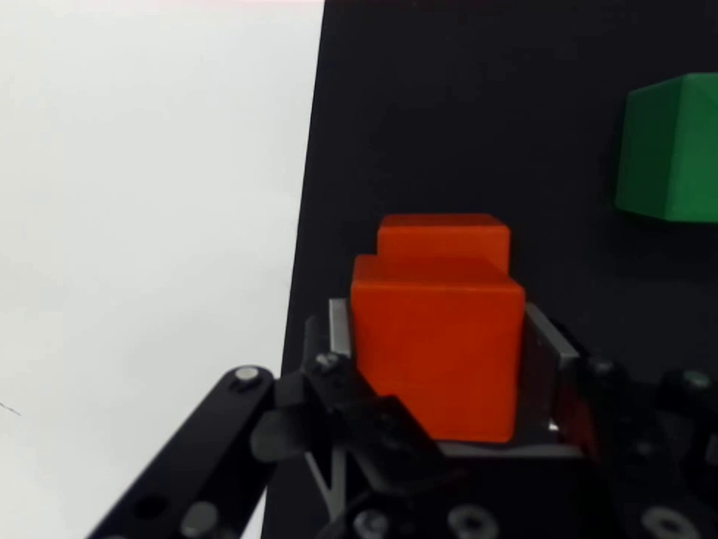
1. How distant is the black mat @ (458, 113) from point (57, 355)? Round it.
25 cm
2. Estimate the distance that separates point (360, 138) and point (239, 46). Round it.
7 cm
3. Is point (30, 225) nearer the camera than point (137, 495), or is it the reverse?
Point (137, 495)
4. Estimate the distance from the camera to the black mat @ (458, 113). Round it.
24 cm
